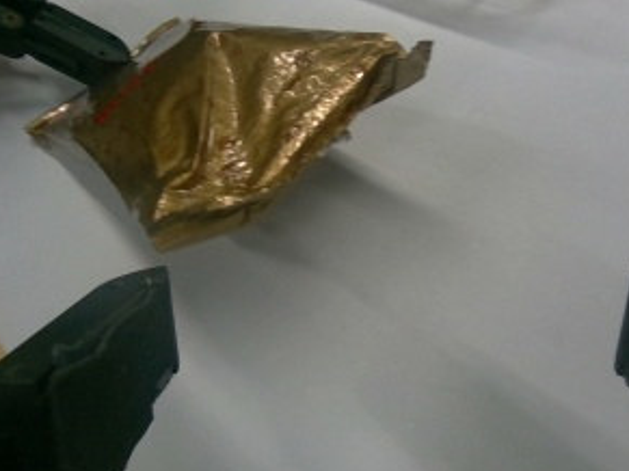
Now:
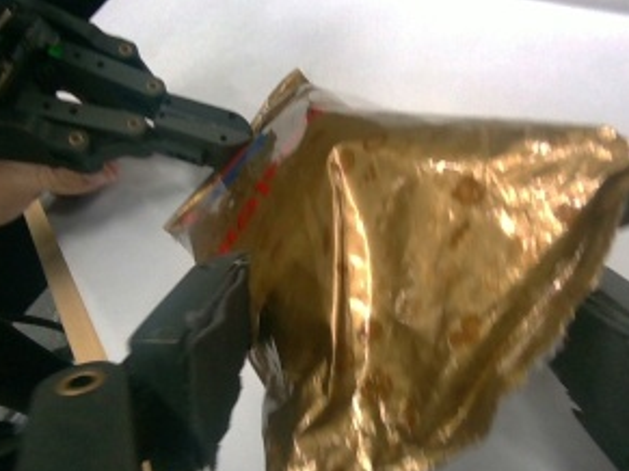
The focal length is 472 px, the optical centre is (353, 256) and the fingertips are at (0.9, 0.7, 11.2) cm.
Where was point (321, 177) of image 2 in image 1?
[199, 51]
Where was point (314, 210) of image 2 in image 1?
[191, 71]
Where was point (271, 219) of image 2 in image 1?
[151, 83]
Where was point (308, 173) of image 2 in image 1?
[188, 50]
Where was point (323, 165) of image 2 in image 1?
[201, 44]
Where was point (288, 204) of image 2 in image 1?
[170, 69]
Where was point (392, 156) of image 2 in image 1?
[254, 40]
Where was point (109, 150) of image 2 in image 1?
out of view
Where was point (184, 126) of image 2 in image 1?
[64, 33]
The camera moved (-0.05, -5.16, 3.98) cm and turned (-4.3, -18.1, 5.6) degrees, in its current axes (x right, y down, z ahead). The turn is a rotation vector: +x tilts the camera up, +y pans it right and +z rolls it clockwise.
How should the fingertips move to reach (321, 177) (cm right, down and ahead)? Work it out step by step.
In image 1: (199, 51)
Lens distortion: small
Without the rotation = (199, 51) rotated by (4.3, 18.1, -5.6) degrees = (330, 29)
Parallax in y = 29 − 177 = -148 px
Pixels from centre = 29 − 256 = -227 px
Depth = (focal length × move down − pixels from centre × move ahead) ÷ parallax = (472 × (-5.16) − (-227) × 3.98) ÷ (-148) = (-2435.52 − (-903.46)) ÷ (-148) = -1532.06 ÷ (-148) = 10.4 cm
Right of the camera = (x − centre x) × depth ÷ focal length = (321 − 353) × 10.4 ÷ 472 = -0.7 cm
Down from the camera = (y − centre y) × depth ÷ focal length = (177 − 256) × 10.4 ÷ 472 = -1.7 cm
From the fingertips = (right, down, depth) − fingertips = (-0.7, -1.7, 10.4) − (0.9, 0.7, 11.2) = (-1.6, -2.4, -0.8) cm
If I closed now, would that point be between the fingertips? no
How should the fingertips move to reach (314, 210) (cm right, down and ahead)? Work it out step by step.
In image 1: (191, 71)
Lens distortion: small
Without the rotation = (191, 71) rotated by (4.3, 18.1, -5.6) degrees = (325, 51)
Parallax in y = 51 − 210 = -159 px
Pixels from centre = 51 − 256 = -205 px
Depth = (focal length × move down − pixels from centre × move ahead) ÷ parallax = (472 × (-5.16) − (-205) × 3.98) ÷ (-159) = (-2435.52 − (-815.9)) ÷ (-159) = -1619.62 ÷ (-159) = 10.2 cm
Right of the camera = (x − centre x) × depth ÷ focal length = (314 − 353) × 10.2 ÷ 472 = -0.8 cm
Down from the camera = (y − centre y) × depth ÷ focal length = (210 − 256) × 10.2 ÷ 472 = -1.0 cm
From the fingertips = (right, down, depth) − fingertips = (-0.8, -1.0, 10.2) − (0.9, 0.7, 11.2) = (-1.7, -1.7, -1.0) cm
If I closed now, would that point be between the fingertips? no
